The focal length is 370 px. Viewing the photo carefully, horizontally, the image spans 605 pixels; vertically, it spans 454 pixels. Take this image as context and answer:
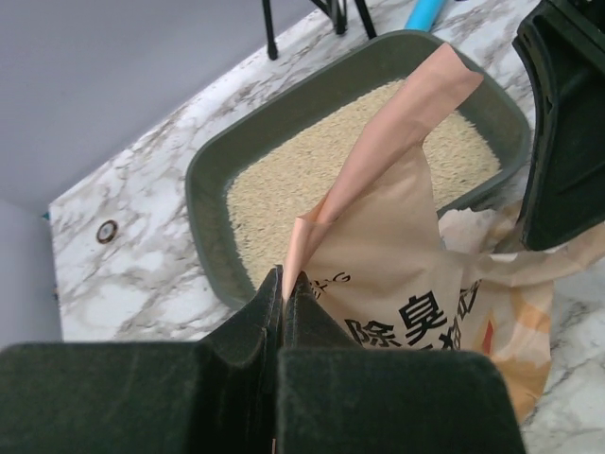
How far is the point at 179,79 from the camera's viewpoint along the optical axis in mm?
627

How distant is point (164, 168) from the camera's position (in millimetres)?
594

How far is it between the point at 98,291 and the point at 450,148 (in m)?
0.506

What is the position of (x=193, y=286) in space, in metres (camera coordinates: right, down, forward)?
(-0.143, 0.069, 0.472)

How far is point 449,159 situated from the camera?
0.409 metres

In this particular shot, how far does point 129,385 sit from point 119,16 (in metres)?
0.641

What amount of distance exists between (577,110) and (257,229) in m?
0.353

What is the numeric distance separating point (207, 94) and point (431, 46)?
1.256ft

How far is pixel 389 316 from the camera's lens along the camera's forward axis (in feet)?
0.528

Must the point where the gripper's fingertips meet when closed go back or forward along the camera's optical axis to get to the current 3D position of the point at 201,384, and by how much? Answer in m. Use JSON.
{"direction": "back", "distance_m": 0.111}

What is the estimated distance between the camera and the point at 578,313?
31.3 cm

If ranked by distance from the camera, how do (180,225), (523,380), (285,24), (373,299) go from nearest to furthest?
(373,299) < (523,380) < (180,225) < (285,24)

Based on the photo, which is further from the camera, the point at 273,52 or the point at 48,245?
the point at 48,245

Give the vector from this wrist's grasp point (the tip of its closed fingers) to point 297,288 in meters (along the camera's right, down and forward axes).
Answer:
(0.004, 0.000, -0.029)

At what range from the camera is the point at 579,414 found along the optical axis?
0.935 feet

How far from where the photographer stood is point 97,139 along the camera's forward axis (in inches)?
25.00

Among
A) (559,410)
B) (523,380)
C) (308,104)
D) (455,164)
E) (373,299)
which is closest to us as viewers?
(373,299)

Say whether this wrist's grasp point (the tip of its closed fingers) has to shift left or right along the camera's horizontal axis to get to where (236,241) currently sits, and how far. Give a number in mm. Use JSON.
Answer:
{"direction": "left", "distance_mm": 80}

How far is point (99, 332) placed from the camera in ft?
1.622

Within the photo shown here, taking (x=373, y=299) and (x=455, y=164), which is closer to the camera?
(x=373, y=299)

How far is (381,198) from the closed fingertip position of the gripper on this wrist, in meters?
0.049

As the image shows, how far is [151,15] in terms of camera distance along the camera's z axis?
1.781 ft

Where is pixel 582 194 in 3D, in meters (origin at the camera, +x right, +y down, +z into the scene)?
(0.141, -0.019, 0.186)

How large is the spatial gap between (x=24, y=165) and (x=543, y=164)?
728mm

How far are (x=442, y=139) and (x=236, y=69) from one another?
39.3 cm

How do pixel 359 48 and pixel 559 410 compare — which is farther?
pixel 359 48

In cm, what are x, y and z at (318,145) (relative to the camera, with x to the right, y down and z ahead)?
(1.7, -11.4, 48.9)
